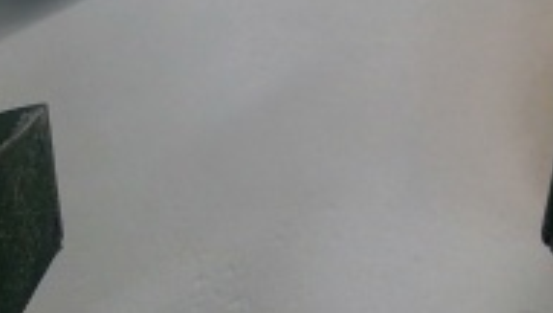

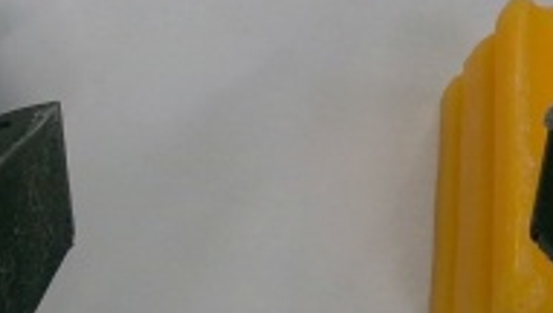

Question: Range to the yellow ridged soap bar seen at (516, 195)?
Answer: 18.2 centimeters.

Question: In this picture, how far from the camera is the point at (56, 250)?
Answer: 10.0 centimeters.

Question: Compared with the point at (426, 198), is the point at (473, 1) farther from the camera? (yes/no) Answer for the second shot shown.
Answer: Yes.

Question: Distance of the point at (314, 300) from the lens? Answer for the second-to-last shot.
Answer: 18.4 centimeters.

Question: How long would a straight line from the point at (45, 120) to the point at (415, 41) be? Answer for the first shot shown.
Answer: 15.7 centimeters.

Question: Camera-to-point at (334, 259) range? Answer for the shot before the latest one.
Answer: 18.9 centimeters.

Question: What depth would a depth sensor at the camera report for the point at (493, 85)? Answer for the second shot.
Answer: 21.1 centimeters.

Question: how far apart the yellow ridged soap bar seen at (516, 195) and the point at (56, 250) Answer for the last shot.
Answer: 13.3 centimeters.

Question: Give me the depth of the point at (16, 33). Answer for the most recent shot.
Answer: 26.6 centimeters.

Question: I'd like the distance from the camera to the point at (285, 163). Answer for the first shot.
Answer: 19.9 centimeters.

